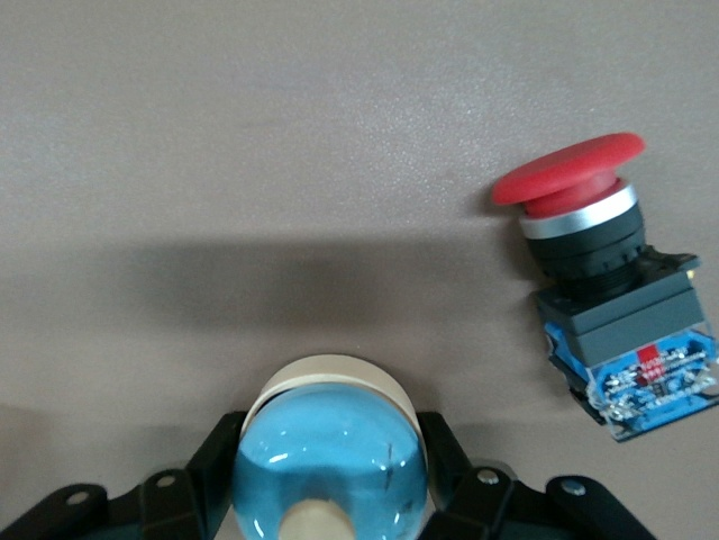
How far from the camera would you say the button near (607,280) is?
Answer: Approx. 11.2 centimetres.
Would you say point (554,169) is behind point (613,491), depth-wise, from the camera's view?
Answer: No.
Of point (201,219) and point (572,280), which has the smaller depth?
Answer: Point (572,280).
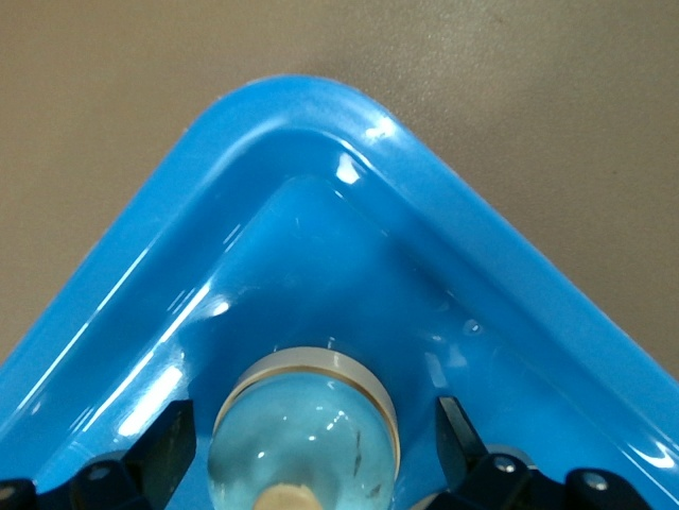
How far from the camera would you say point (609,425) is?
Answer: Approx. 13.3 centimetres.
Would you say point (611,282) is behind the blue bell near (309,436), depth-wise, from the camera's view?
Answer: Yes.
